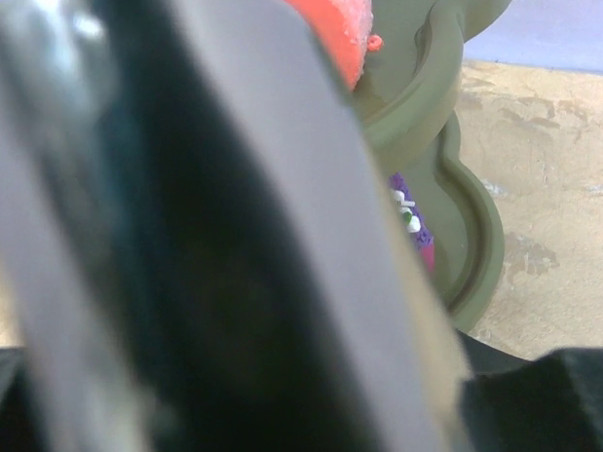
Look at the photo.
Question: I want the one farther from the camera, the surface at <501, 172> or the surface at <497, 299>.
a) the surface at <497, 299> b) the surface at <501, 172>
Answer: b)

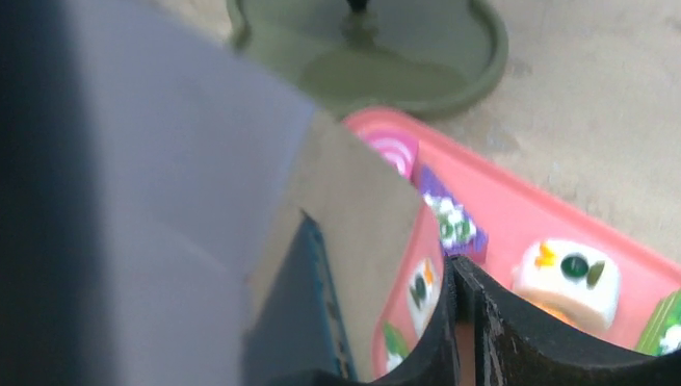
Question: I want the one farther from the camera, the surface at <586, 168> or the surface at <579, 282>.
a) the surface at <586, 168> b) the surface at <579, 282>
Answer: a)

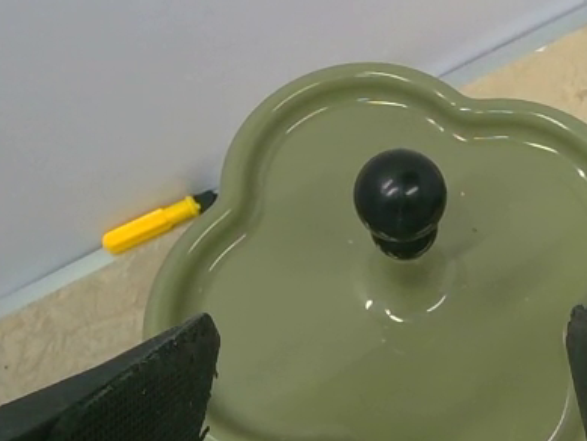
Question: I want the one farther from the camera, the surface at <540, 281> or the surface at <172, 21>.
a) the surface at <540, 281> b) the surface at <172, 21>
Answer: b)

